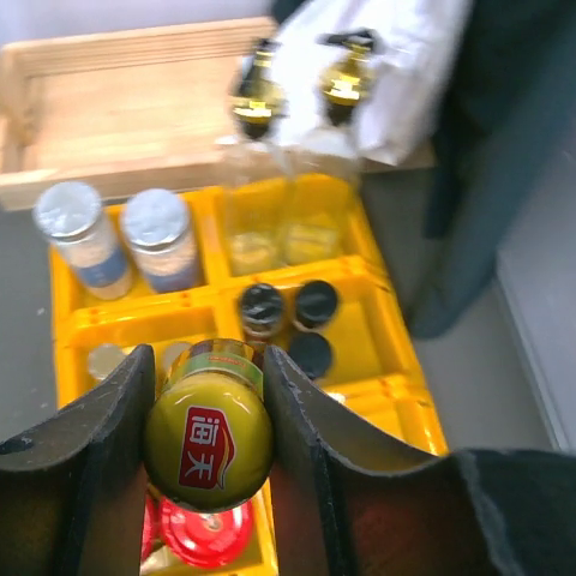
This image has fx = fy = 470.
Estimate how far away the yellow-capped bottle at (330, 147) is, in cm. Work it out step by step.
Real span ≈ 4.6 cm
Edges: (301, 143), (358, 152)
Span in pixels = √((358 - 301)² + (152 - 143)²) = 58 px
Depth = focal length · real span / span in pixels = 470 · 4.6 / 58 = 37.3 cm
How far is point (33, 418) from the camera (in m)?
0.49
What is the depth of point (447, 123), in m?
0.50
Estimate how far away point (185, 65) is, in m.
0.67
